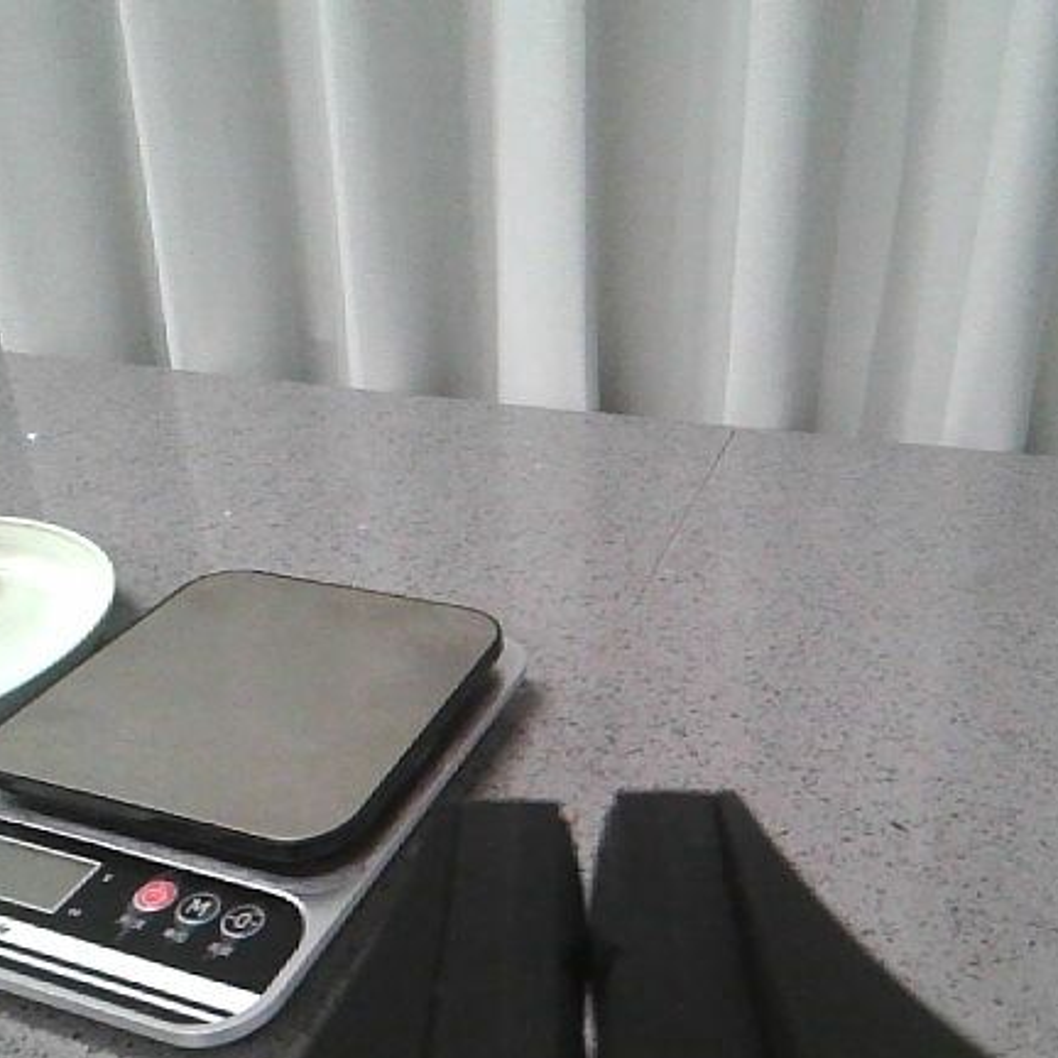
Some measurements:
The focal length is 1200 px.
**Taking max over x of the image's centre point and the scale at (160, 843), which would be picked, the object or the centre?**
The centre

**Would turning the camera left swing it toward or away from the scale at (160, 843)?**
Toward

